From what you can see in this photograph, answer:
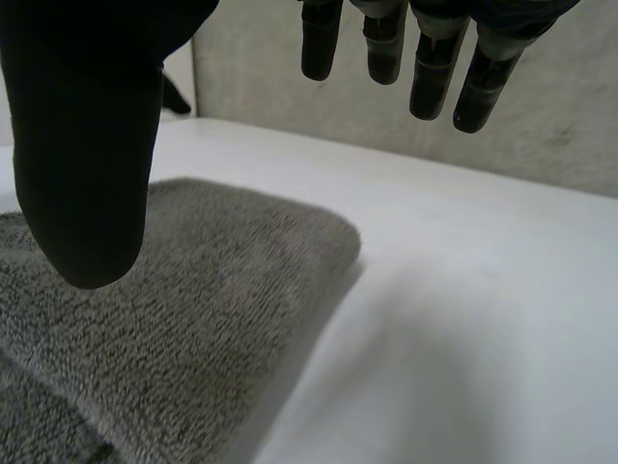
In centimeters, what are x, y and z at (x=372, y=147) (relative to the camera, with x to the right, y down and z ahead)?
(12.6, -15.4, 71.9)

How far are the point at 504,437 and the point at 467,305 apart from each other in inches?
4.11

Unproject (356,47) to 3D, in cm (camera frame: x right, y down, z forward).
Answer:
(9.1, -32.2, 67.4)

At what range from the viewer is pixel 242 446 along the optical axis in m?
0.174

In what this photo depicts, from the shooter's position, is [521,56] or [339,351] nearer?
[339,351]

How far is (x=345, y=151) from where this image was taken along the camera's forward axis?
0.689 meters

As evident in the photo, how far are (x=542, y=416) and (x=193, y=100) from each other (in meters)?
0.939

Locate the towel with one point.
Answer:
[183,319]

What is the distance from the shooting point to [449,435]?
0.183 meters

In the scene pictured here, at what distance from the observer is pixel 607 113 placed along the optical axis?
1.655ft

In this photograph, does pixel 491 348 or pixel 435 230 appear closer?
pixel 491 348

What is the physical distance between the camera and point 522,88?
55.1 centimetres

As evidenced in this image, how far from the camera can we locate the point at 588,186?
21.32 inches

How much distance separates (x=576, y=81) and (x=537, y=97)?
0.157 feet

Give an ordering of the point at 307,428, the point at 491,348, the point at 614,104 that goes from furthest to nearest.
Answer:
the point at 614,104
the point at 491,348
the point at 307,428

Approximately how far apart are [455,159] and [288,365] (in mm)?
534

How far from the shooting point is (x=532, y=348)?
238 millimetres

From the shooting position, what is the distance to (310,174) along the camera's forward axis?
54.6 centimetres
